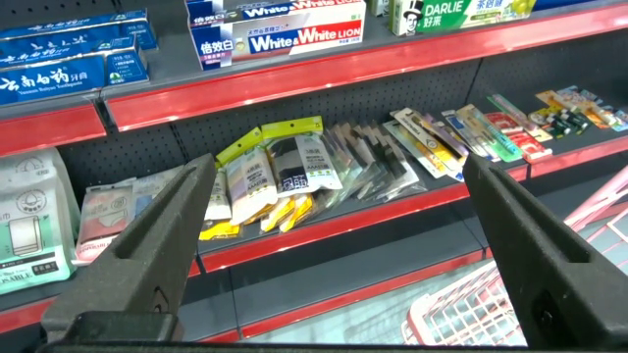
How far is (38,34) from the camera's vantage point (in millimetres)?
420

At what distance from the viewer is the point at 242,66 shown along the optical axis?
16.94 inches

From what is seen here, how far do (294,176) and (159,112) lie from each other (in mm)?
346

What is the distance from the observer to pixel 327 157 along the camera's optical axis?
769 mm

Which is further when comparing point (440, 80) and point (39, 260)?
point (440, 80)

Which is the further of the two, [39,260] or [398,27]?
[39,260]

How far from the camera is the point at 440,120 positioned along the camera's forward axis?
991mm

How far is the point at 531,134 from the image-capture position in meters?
0.925

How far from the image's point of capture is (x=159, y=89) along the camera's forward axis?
409 millimetres

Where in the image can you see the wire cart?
(471, 314)

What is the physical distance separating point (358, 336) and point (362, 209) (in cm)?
48.7

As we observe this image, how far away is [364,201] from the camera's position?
2.534 feet

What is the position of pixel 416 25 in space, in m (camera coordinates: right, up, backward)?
(0.151, 0.216, -0.464)

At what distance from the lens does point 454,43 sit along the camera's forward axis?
485 millimetres

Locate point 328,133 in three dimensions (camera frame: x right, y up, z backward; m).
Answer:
(0.046, 0.116, -0.865)

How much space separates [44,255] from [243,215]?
40.4 cm

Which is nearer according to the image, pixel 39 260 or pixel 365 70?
pixel 365 70

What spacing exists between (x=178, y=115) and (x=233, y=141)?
444mm
